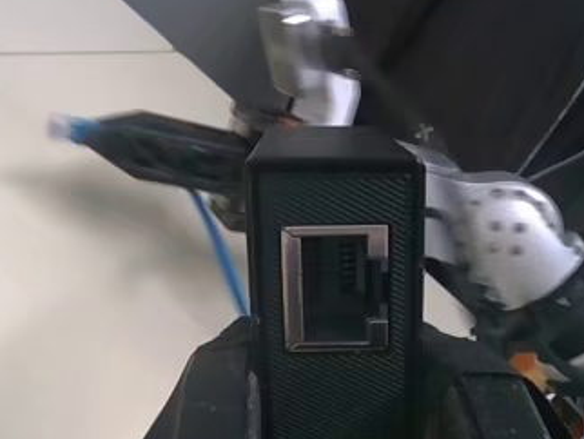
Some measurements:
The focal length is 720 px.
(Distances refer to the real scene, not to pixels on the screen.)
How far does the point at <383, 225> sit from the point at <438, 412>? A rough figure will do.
1 inch
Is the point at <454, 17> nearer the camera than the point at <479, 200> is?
nope
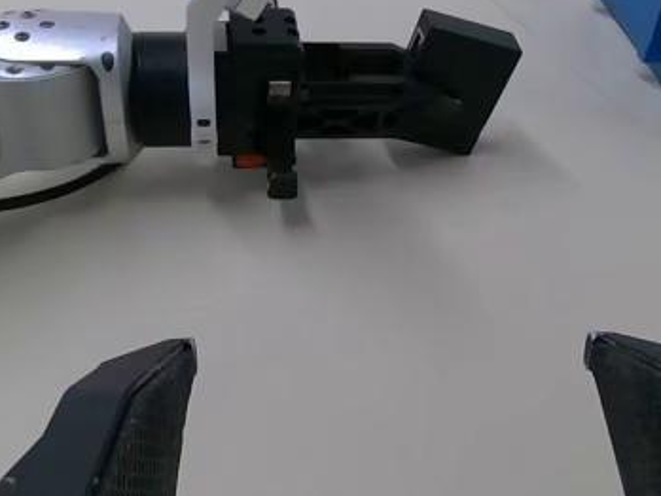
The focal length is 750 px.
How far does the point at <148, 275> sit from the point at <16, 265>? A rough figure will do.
2 inches
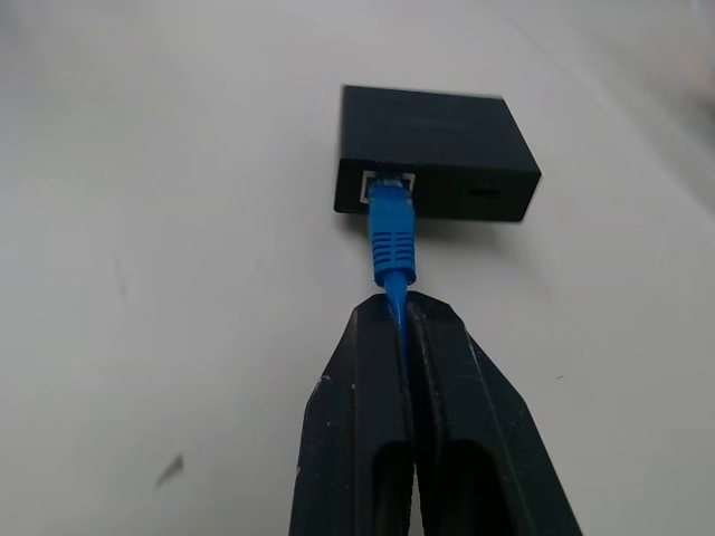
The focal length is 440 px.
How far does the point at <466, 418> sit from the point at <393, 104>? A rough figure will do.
4 inches
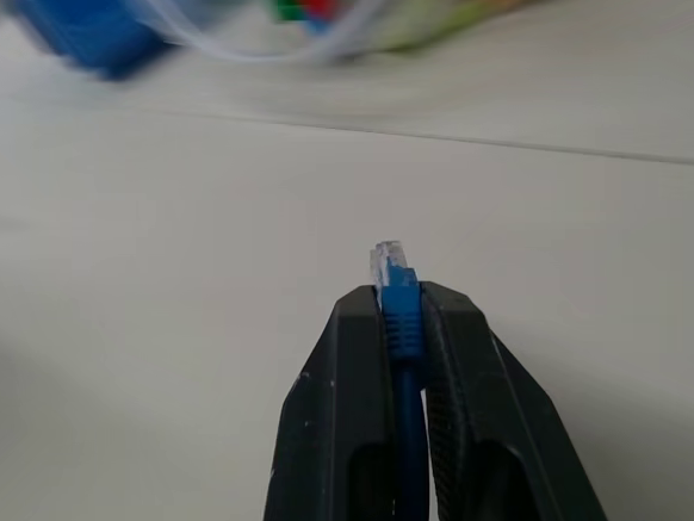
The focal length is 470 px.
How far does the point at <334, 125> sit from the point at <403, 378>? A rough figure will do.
7 inches
